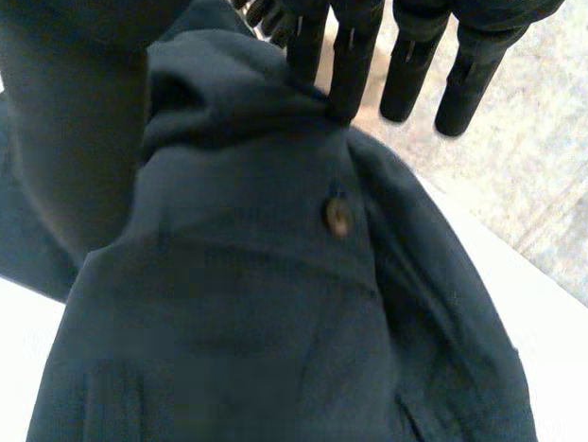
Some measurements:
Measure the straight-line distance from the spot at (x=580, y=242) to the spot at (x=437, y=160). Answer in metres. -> approx. 0.271 m
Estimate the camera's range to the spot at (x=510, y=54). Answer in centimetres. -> approx. 61.5 cm
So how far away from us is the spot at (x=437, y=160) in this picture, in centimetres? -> approx. 72.3 cm
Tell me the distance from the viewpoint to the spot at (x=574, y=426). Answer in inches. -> approx. 12.0 in
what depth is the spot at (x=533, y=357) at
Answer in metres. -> approx. 0.367 m
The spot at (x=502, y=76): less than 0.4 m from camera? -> nope
